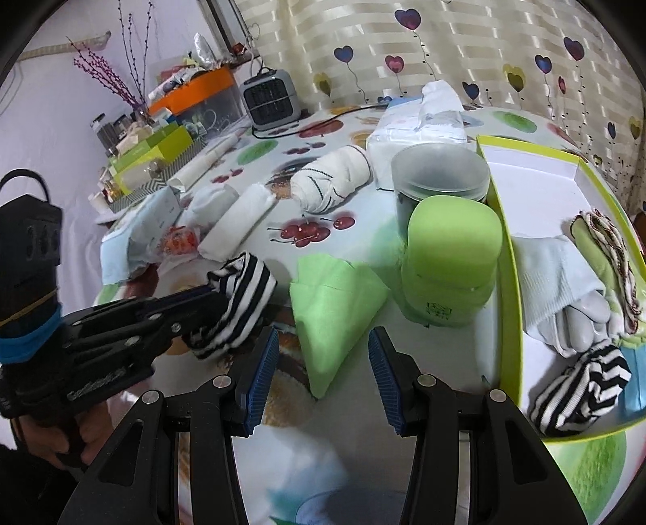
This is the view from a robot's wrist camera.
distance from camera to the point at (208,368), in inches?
6.4 in.
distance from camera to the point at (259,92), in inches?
16.4 in.
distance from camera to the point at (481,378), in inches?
4.3 in.
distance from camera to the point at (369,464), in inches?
3.9 in.
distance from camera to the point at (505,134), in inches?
10.0 in.
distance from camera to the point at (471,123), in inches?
11.5 in.
